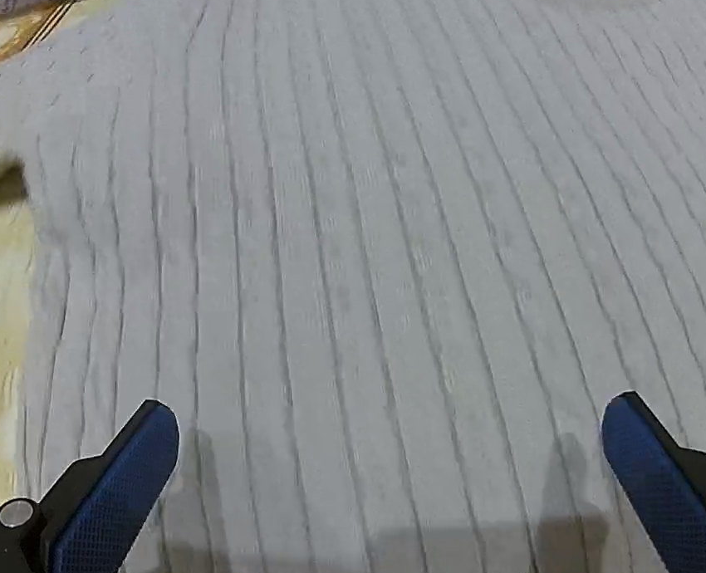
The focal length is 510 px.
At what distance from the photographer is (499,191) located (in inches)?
6.52

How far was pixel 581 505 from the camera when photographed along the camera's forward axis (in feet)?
0.372

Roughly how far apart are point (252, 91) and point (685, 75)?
20.8cm

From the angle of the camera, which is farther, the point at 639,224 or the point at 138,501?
the point at 639,224

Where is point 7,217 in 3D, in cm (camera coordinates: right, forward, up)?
(-14.3, 17.5, 2.6)

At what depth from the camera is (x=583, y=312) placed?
14.1 cm

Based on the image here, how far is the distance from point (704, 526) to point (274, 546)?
0.094 metres

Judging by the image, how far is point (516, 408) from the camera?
128mm

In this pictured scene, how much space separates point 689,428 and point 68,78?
29.1 cm

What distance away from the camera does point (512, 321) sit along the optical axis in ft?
0.464

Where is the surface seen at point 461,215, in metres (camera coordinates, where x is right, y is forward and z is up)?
(0.035, 0.161, 0.023)

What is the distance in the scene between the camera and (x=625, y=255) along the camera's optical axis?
5.92 inches

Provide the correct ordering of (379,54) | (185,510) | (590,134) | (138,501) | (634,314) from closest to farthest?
(138,501) < (185,510) < (634,314) < (590,134) < (379,54)

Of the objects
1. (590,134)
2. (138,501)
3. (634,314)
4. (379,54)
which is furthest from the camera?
(379,54)

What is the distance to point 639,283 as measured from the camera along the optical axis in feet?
0.476

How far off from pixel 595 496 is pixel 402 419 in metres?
0.055

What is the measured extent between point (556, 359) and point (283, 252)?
0.283 feet

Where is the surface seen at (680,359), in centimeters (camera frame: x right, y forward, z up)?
(9.8, 13.1, -2.4)

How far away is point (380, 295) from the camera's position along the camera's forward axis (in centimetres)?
14.7

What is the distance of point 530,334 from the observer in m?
0.139

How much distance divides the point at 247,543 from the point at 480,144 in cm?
15.0

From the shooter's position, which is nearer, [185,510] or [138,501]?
[138,501]

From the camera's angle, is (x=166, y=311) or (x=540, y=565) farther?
(x=166, y=311)
